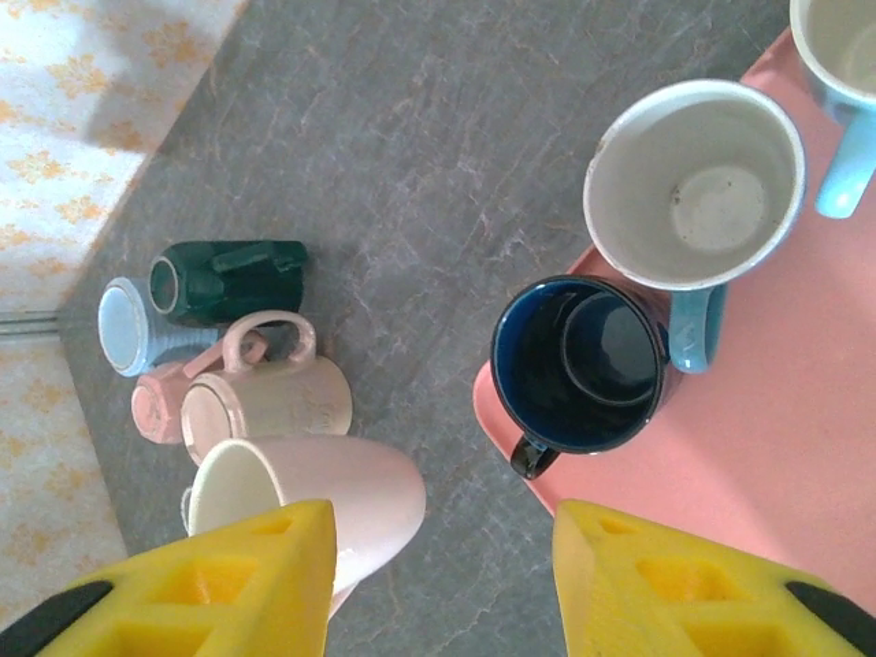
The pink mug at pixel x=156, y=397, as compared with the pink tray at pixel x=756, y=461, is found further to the left in the image.
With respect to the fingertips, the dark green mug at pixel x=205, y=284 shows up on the left side of the frame.
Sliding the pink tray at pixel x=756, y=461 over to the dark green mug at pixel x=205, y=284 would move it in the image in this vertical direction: up.
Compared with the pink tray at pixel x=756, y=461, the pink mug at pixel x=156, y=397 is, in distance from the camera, farther.
